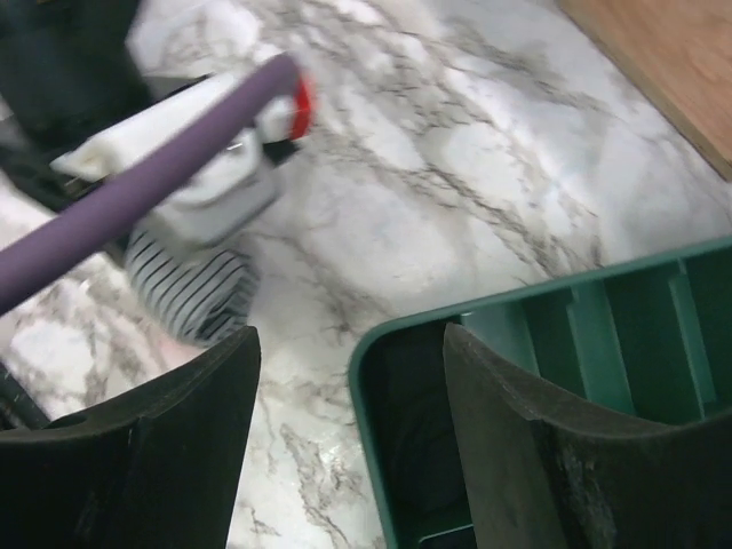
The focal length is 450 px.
The Euclidean distance from the gripper fingertips to the green tray at pixel (549, 315) is seventeen centimetres.
